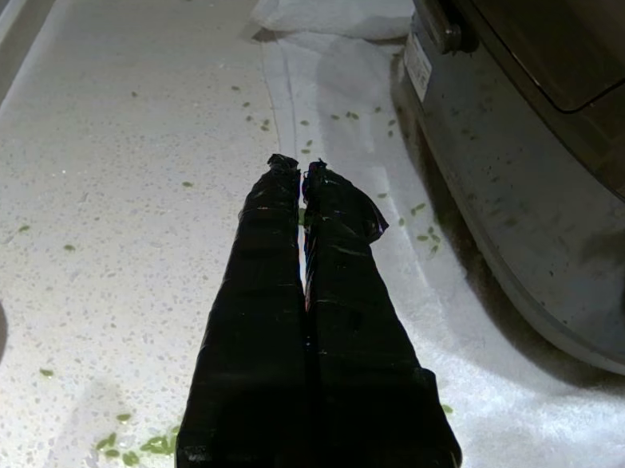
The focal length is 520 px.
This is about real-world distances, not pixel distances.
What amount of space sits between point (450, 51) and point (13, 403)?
343 mm

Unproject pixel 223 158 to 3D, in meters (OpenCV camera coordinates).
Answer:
(-0.076, -0.065, 0.442)

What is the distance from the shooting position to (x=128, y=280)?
1.157 ft

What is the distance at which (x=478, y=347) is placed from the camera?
348mm

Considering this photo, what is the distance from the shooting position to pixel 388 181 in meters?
0.440

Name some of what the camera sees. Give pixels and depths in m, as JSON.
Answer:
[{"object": "speckled counter", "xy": [116, 137], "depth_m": 0.446}]

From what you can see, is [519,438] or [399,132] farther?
[399,132]

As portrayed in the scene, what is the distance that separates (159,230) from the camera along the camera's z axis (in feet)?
1.259

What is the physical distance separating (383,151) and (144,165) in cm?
20.8

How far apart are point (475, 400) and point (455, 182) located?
0.454 ft

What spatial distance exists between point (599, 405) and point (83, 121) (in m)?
0.449

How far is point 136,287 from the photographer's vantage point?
13.77 inches

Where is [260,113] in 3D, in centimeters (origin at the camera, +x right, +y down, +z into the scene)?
(-4.8, -11.3, 48.5)

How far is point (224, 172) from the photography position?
0.430 meters

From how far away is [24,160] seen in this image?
1.356ft

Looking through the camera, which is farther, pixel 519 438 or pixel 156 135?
pixel 156 135

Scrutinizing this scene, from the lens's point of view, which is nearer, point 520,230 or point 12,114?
point 520,230

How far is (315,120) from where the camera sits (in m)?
0.484
